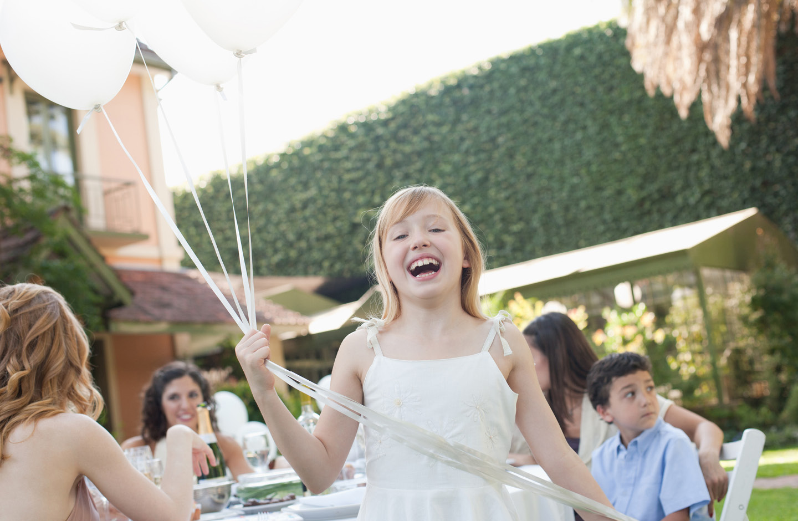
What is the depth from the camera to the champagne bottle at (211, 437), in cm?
272.7
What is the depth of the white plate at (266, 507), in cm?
238.5
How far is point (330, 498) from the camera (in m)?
2.178
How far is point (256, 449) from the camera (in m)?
2.809
